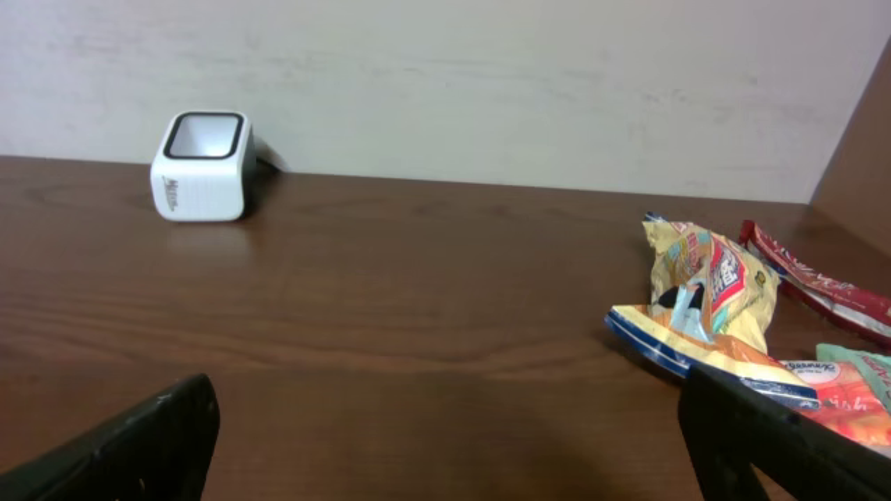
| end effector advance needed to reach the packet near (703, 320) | 19.9 centimeters |
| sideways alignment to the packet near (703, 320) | right: 18.6 centimeters |
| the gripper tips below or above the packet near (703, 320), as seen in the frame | below |
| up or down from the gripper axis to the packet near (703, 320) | down |
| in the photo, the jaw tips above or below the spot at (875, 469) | above |
